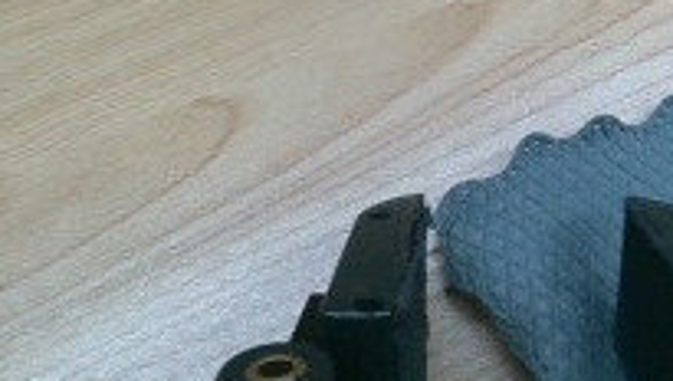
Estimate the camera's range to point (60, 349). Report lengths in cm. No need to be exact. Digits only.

12

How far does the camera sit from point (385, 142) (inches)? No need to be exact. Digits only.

5

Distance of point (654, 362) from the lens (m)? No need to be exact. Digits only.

0.08

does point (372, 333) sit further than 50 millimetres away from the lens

Yes.

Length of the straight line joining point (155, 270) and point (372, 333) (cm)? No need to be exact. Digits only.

6

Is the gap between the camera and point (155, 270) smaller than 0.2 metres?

Yes.

